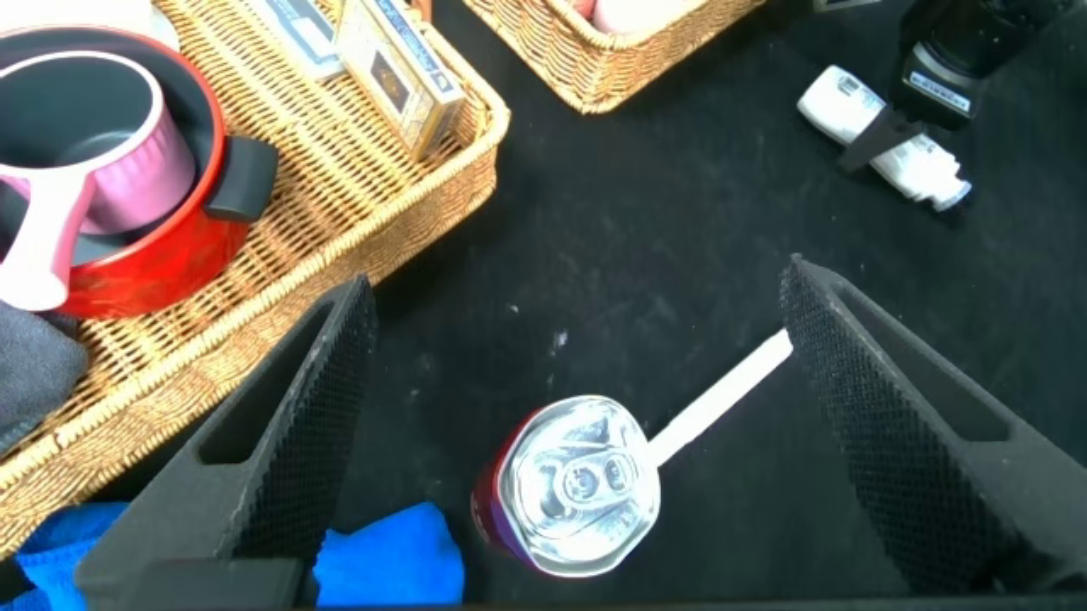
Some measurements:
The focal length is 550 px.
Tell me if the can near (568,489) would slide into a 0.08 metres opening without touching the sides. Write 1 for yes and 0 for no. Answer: 1
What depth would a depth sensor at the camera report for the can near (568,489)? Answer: In this image, the depth of the can near (568,489) is roughly 0.169 metres.
